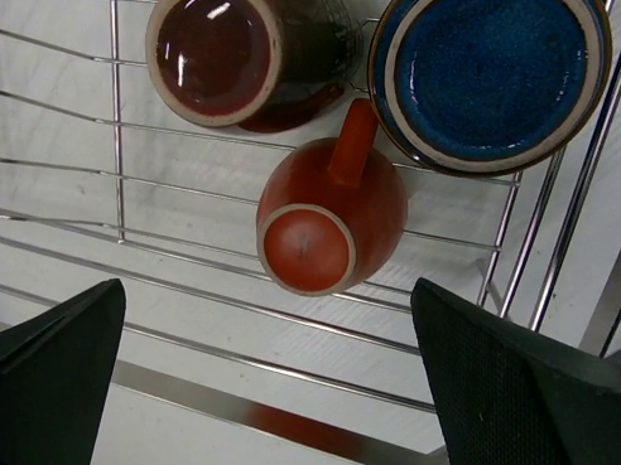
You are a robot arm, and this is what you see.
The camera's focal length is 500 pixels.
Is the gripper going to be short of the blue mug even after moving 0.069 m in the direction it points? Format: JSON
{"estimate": false}
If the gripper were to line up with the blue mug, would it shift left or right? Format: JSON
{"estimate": "right"}
